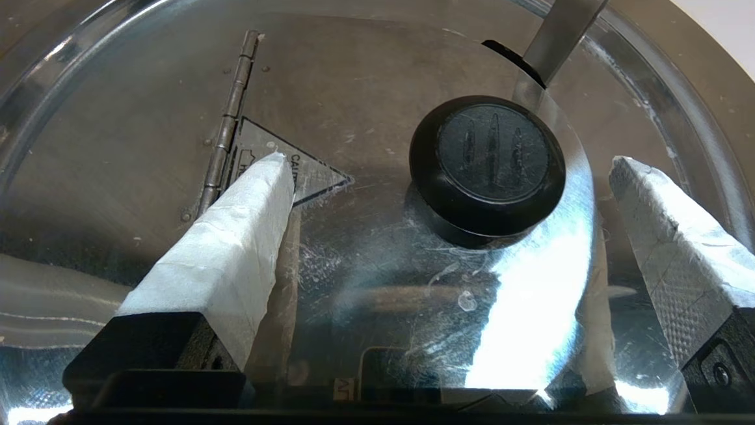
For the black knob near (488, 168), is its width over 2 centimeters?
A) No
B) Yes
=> B)
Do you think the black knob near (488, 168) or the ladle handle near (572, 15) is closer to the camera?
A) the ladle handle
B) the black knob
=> B)
